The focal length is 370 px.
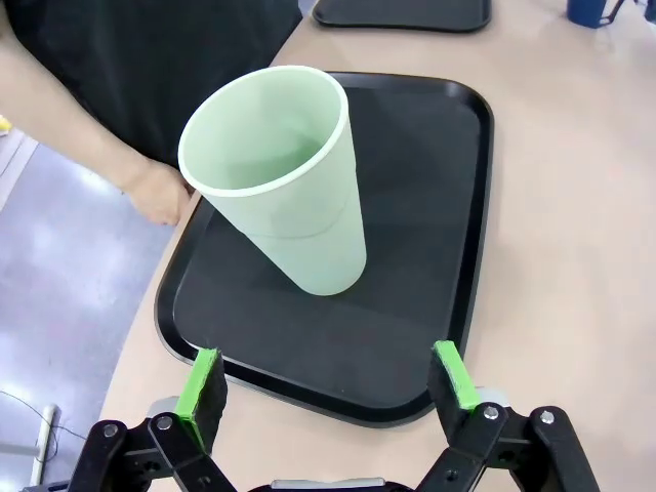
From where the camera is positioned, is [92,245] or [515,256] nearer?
[515,256]

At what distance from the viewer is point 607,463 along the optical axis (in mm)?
184

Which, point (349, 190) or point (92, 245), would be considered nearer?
point (349, 190)

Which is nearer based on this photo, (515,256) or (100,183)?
(515,256)

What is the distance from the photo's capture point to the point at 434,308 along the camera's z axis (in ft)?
0.887

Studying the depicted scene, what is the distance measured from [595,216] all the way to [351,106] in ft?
0.894

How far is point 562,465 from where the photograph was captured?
66 mm

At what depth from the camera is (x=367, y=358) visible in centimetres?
26.5

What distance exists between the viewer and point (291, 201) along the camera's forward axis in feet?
0.535

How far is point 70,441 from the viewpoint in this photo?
118.5 cm

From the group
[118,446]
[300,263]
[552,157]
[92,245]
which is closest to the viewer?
[118,446]

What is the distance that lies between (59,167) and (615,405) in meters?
2.866

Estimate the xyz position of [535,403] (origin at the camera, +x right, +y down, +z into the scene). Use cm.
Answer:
(15.0, 10.9, 22.3)

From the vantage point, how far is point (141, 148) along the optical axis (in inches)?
16.32

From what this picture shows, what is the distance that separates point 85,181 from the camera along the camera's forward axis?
188.1 cm

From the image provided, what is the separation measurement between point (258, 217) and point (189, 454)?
0.367 feet

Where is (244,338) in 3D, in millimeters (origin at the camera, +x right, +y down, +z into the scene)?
(-68, 71, 293)

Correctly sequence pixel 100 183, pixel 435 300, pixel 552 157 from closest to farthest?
pixel 435 300, pixel 552 157, pixel 100 183

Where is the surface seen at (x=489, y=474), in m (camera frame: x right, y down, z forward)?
(0.113, 0.154, 0.209)

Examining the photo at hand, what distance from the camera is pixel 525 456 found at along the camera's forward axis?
8.4cm

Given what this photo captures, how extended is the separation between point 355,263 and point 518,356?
0.461ft

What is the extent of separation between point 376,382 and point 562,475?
197mm

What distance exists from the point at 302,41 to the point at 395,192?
302mm
